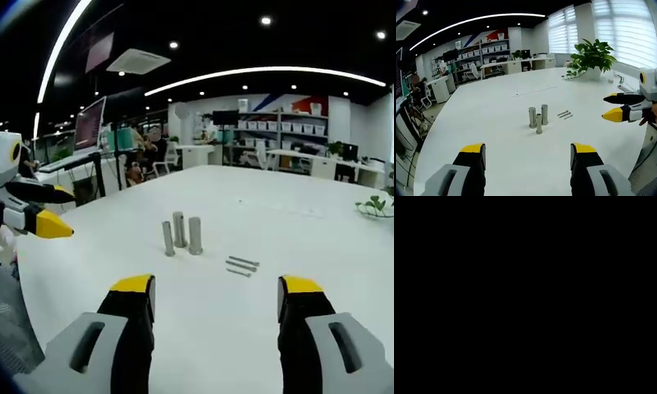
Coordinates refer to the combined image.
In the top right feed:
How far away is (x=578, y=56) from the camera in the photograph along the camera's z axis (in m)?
0.699

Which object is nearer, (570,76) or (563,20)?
(570,76)

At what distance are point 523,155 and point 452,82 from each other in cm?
409.7

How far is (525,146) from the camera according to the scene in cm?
23.9

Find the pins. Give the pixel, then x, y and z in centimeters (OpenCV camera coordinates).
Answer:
(539, 118), at (3.3, 5.2, 26.0)

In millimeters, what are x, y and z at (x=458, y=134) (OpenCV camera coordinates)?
(-233, 126, 277)

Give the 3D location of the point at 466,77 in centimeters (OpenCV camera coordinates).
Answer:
(-262.1, -91.8, 383.4)

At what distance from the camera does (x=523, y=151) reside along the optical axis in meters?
0.224

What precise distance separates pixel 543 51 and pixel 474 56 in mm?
3655

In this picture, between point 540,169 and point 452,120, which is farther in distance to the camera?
point 452,120

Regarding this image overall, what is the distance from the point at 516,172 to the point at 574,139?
171mm

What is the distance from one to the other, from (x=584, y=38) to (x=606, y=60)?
252.2cm

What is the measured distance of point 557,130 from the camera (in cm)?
28.1

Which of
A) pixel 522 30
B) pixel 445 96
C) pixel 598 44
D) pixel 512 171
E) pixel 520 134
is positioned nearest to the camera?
pixel 512 171

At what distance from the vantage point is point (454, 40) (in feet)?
12.826

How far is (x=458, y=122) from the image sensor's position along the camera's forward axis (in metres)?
0.341

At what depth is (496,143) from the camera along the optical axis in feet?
0.826

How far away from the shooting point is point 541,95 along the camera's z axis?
0.519m
